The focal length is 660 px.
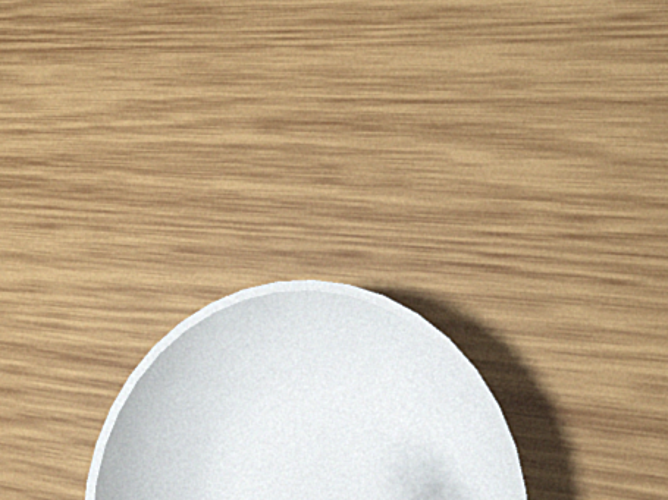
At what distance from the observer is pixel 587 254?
204 mm

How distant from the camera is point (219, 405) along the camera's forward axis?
0.215m

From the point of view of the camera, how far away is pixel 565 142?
21.4 centimetres

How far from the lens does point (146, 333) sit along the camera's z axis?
24.0cm

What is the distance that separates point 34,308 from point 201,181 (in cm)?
8.0

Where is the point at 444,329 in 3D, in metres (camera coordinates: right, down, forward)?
(0.036, 0.026, 0.210)

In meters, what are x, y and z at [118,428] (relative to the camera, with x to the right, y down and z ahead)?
(-0.064, 0.054, 0.200)

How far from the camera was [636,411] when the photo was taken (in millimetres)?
189

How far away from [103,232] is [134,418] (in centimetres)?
8.3

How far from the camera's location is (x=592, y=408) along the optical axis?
0.631ft

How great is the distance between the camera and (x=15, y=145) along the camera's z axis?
0.910ft

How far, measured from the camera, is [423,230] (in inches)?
8.68

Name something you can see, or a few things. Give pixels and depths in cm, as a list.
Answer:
- bowl (310, 461): 20.8 cm

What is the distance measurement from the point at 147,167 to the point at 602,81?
0.168m
